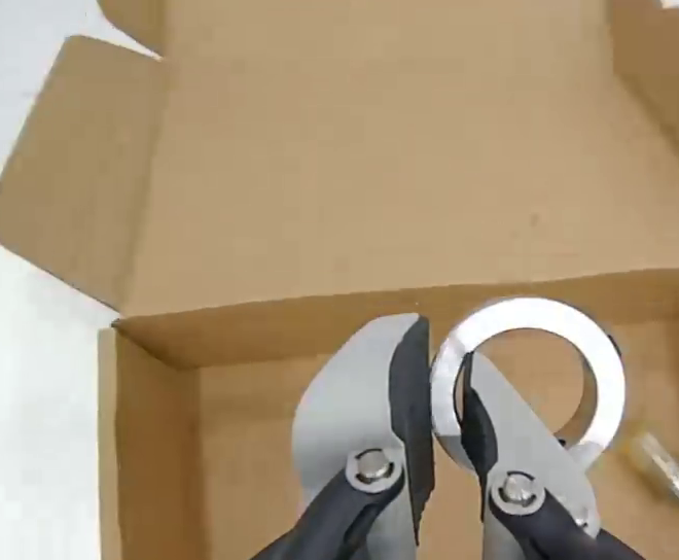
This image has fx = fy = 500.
Operator: Say the depth of the spot at pixel (610, 282). Answer in centimeters.
Robot: 23.2 centimeters
Operator: How far does the spot at pixel (266, 519) lie from the point of view of this shot? Answer in centimeters.
Robot: 24.3 centimeters
Operator: What margin of depth does the spot at pixel (202, 54) have over the spot at pixel (401, 167)? Answer in centimeters.
Robot: 7.6 centimeters
Operator: For this image, determine the depth of the spot at pixel (252, 20). Answer in centimeters.
Robot: 35.7 centimeters
Operator: In the actual world, the spot at pixel (401, 167) is how far from the spot at pixel (610, 282)? Answer in centimeters.
Robot: 12.7 centimeters
Operator: Please give distance of the spot at pixel (266, 519) from the spot at pixel (170, 520). Answer in centimeters.
Robot: 4.6 centimeters
Operator: depth of the spot at pixel (170, 520)
Answer in centimeters.
Robot: 22.0 centimeters
